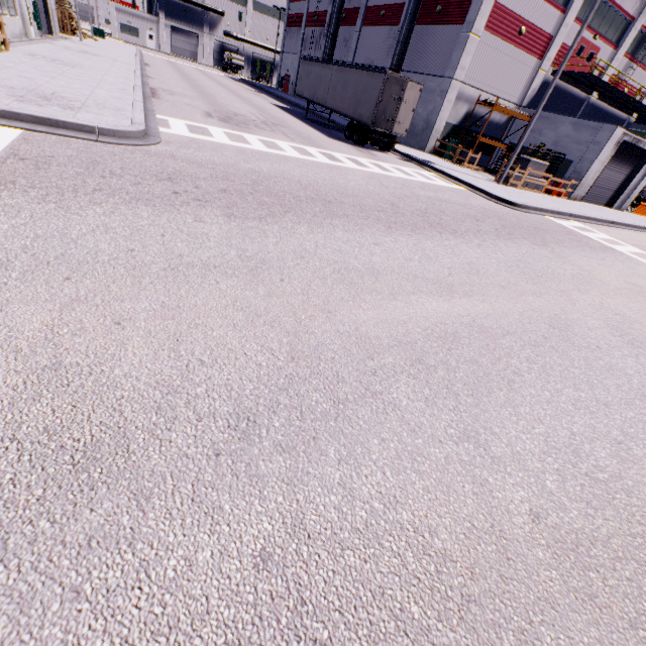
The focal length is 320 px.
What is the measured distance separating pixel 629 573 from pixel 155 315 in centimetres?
477

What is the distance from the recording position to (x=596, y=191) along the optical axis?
25688 millimetres

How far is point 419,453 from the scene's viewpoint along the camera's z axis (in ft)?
9.58

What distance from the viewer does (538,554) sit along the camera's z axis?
8.05ft

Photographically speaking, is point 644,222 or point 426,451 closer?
point 426,451

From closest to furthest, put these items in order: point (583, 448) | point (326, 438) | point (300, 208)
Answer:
point (326, 438) → point (583, 448) → point (300, 208)

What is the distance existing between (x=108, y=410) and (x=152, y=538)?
1.06 metres

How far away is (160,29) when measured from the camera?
203ft

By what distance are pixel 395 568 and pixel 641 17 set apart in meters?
43.7

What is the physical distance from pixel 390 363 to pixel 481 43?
29.4 metres

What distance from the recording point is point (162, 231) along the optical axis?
505cm

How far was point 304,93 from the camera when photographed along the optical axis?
28.0 metres

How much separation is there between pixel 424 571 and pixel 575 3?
37.0 metres

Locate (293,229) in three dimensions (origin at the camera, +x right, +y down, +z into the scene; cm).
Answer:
(-60, -187, 648)

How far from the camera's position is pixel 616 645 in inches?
82.8

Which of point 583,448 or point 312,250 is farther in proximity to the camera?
point 312,250

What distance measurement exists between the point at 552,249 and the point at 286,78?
55.1 m

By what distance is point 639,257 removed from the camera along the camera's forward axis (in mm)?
13656

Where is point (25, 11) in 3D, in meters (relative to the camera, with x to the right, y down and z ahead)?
(-18.74, -19.63, 20.36)

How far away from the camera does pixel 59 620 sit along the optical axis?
1597 mm

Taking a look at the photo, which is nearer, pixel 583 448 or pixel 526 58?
pixel 583 448

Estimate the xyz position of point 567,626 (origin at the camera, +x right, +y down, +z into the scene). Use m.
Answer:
(1.61, 1.99, 2.12)

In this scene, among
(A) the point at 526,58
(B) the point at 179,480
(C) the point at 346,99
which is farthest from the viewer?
(A) the point at 526,58
